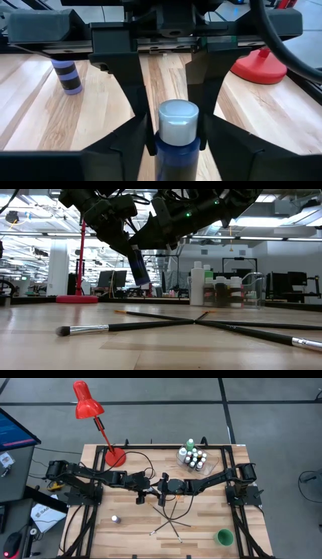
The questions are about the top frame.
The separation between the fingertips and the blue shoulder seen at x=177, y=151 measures 0.8 inches.
